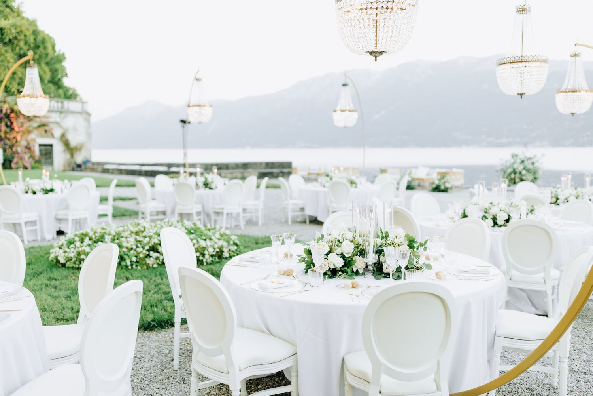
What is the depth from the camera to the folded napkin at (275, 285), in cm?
269.9
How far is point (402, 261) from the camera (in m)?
2.68
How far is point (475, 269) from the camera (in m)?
3.00
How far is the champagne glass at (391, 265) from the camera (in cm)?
273.2
